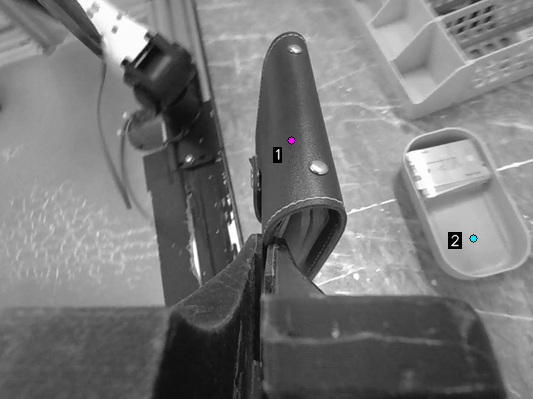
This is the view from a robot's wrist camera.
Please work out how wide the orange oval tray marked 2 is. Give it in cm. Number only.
10.9

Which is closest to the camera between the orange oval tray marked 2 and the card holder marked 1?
card holder

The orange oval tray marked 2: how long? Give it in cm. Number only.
19.2

